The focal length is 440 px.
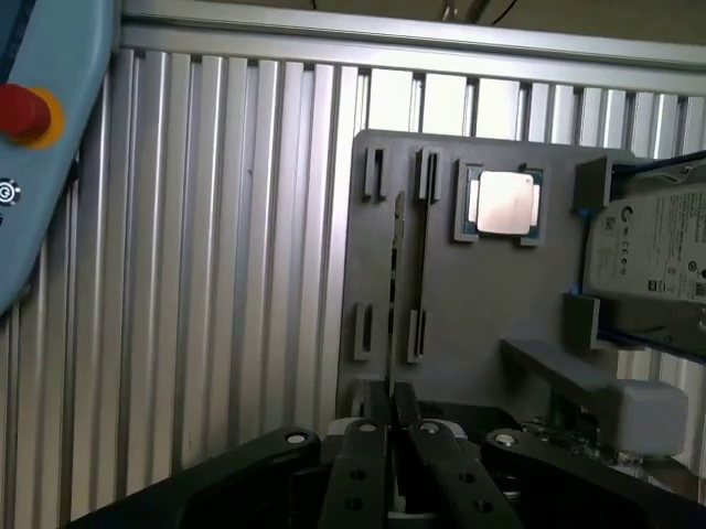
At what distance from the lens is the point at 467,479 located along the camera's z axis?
0.08 meters

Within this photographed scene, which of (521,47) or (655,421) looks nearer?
(655,421)

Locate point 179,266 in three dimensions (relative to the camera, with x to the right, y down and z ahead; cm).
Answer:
(-12.5, -0.3, 31.3)

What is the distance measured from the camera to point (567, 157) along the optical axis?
1.024ft

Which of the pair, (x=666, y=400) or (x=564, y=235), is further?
(x=564, y=235)

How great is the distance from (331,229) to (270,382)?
0.12 metres

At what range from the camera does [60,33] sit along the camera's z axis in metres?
0.26

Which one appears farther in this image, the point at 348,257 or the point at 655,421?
the point at 348,257

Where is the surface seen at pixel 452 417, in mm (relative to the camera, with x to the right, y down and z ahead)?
(63, 92, 271)

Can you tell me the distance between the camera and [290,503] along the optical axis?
0.323 feet

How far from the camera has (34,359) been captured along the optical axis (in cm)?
31.0

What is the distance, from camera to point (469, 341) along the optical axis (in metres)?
0.31

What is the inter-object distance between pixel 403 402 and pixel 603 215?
0.772 feet

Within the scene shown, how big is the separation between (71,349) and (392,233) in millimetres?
248

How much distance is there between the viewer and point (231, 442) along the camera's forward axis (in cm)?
31.9

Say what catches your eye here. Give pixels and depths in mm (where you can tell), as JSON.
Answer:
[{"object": "slatted bench", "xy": [221, 276], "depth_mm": 314}, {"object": "CPU", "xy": [503, 204], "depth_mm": 298}, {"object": "ram", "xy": [396, 265]}]

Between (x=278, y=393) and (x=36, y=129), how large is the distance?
22.8cm

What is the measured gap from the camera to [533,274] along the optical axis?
1.031ft
